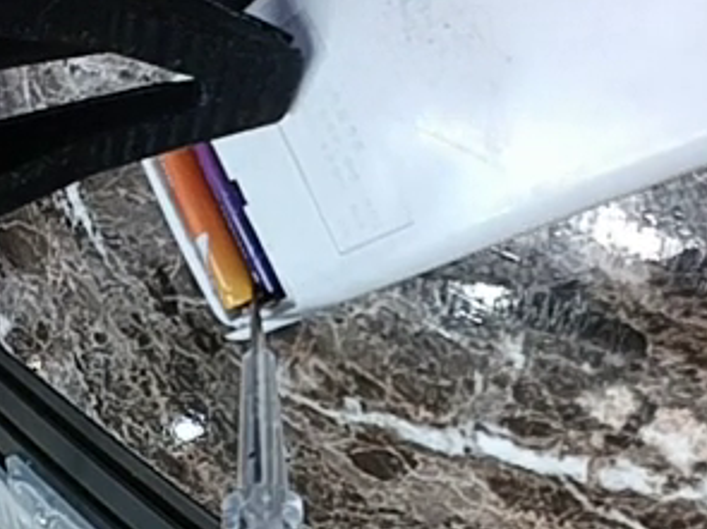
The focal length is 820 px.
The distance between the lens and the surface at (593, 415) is 137 millimetres.
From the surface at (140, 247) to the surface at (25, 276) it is 75 millimetres.
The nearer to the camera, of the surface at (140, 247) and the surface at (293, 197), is the surface at (293, 197).
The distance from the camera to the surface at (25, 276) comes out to 260 millimetres.
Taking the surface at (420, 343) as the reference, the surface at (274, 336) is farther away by 28 millimetres.
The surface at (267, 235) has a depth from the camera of 149 millimetres.
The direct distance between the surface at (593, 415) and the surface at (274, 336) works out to 77 millimetres.
